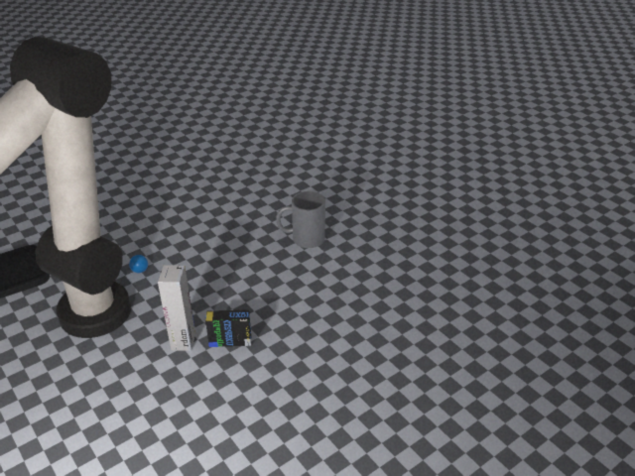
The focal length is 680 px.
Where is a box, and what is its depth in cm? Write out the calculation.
Pixel: (228, 328)
Endpoints: (207, 329), (250, 327)
Apparent size = sqrt((250 - 207)^2 + (329 - 327)^2) = 43 px
Actual size: about 8.2 cm
Depth = focal length * actual size / apparent size = 680 * 8.2 / 43 = 129.7 cm
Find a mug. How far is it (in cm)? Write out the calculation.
Pixel: (306, 220)
Endpoints: (300, 192), (300, 246)
Apparent size = 246 - 192 = 54 px
Actual size: about 12.2 cm
Depth = focal length * actual size / apparent size = 680 * 12.2 / 54 = 153.6 cm
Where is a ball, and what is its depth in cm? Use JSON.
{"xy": [138, 264], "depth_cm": 146.6}
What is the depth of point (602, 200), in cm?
170.0
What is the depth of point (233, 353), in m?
1.309
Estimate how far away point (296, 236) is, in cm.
155.4
